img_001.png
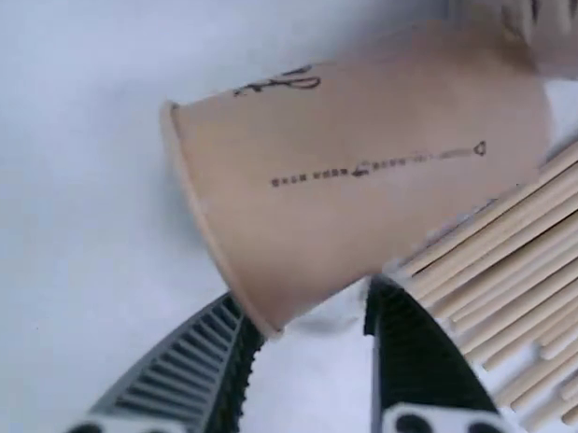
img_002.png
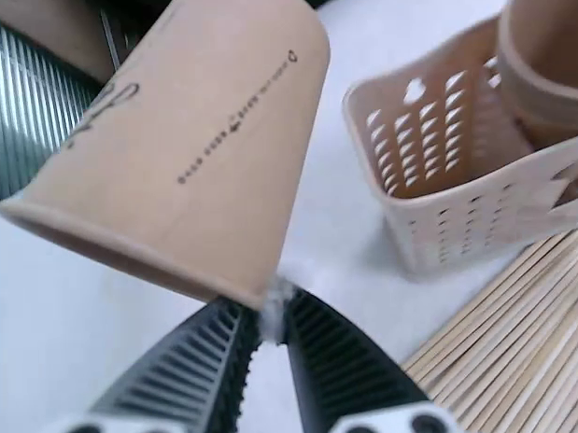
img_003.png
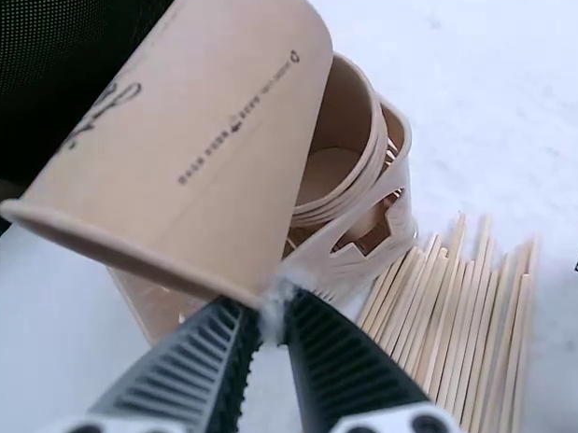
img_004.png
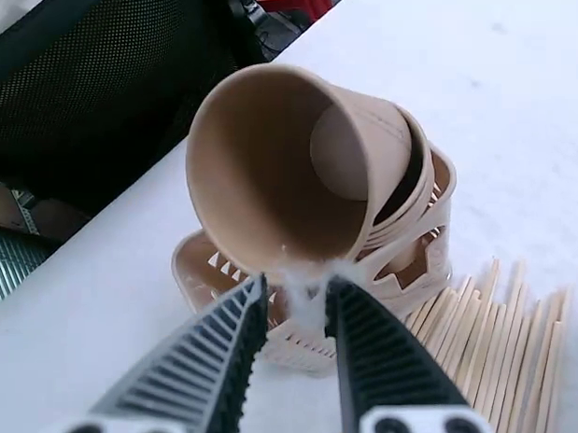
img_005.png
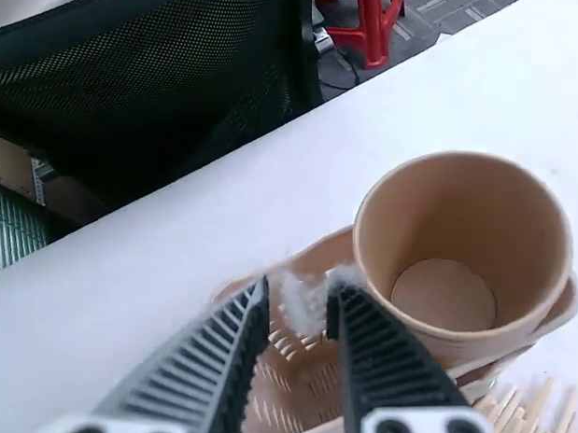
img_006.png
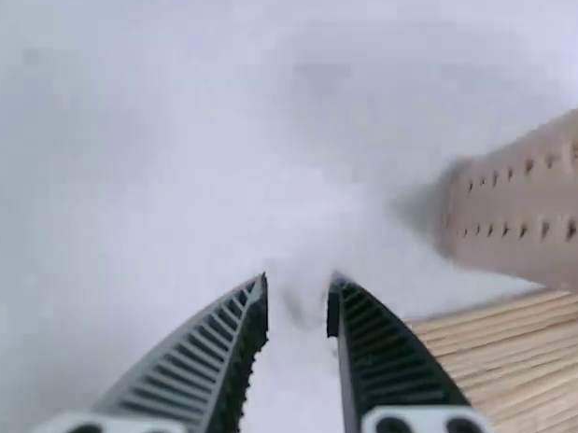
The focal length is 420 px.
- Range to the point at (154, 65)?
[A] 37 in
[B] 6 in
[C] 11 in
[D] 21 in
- C
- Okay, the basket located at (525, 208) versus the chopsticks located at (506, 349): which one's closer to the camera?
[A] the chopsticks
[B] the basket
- B
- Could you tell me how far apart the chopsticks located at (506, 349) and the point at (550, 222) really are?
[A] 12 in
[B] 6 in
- B
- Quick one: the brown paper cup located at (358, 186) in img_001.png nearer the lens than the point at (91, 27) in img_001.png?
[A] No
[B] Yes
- B
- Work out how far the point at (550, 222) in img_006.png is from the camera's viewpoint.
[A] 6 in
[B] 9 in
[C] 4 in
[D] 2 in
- A
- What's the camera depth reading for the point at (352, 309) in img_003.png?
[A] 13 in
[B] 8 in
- A
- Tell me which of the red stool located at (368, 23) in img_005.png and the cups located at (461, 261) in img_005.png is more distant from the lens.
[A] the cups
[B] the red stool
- B
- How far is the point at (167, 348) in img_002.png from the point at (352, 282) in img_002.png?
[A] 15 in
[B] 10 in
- B
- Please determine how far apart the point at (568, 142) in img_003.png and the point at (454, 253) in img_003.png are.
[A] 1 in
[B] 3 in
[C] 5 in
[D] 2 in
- C
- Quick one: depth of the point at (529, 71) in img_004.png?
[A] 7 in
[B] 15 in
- B
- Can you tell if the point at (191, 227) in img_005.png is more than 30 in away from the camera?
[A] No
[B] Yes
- A
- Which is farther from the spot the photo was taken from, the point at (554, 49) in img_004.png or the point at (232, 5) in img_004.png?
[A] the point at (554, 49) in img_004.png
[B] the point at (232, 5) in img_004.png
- B
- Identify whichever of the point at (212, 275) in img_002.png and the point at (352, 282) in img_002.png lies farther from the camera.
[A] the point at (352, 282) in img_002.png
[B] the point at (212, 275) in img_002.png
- A
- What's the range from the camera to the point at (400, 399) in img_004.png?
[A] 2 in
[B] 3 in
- B
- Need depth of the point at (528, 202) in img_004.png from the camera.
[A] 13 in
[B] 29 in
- A
